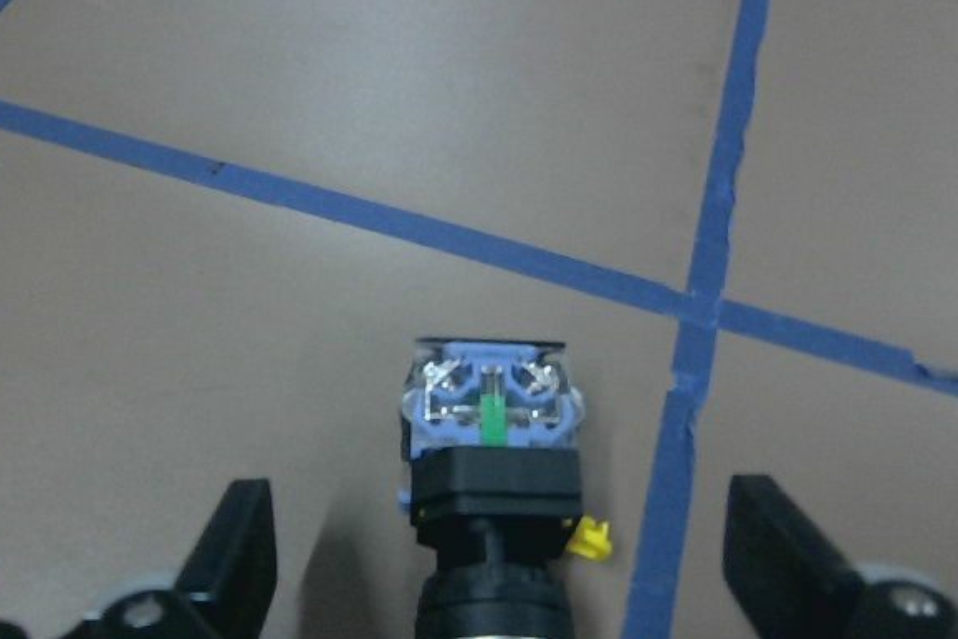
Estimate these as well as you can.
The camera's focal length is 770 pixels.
1. Measure the gap from the fingertips to the button near <492, 474>. Use inches. Digits only.
0.5
